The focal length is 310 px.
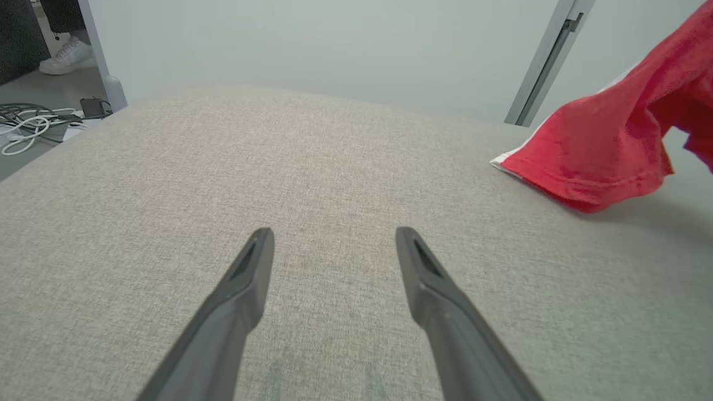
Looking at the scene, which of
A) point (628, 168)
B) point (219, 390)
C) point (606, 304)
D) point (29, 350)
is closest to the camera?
point (219, 390)

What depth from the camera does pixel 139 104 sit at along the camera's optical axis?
1.154 ft

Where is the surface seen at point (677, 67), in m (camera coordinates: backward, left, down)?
(-0.202, -0.212, -0.088)

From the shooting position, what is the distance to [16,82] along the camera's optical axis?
1.190 m

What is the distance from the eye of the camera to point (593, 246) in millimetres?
229

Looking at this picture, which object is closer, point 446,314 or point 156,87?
point 446,314

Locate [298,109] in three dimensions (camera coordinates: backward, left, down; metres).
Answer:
(-0.375, 0.072, -0.111)

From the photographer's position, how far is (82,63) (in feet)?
4.503

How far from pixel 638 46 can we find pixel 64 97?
1807mm

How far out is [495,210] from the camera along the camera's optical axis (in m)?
0.248

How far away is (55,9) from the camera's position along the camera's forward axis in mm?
1195

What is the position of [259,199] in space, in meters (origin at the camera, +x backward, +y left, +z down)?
(-0.225, 0.072, 0.000)

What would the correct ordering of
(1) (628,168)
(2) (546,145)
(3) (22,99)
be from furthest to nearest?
(3) (22,99) > (2) (546,145) > (1) (628,168)

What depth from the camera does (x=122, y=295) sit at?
15.7 cm

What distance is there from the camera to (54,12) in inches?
47.29

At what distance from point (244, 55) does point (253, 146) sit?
0.493 metres

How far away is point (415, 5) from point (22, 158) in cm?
112.1

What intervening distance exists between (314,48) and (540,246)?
60.5 centimetres

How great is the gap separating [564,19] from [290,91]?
56.6cm

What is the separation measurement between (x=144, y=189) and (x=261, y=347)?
15.9 centimetres

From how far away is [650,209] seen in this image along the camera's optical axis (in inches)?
11.33

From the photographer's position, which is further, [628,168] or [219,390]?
[628,168]

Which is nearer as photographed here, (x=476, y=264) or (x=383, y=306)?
(x=383, y=306)
